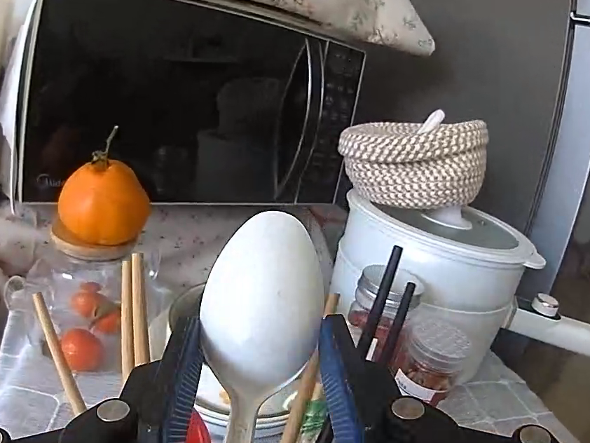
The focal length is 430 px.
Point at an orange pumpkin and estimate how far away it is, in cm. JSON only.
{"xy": [101, 202], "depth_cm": 32.7}
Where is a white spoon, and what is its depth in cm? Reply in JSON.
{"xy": [261, 300], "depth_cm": 11.8}
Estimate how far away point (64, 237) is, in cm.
34.4
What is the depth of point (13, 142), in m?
0.40
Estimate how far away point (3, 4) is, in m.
0.41
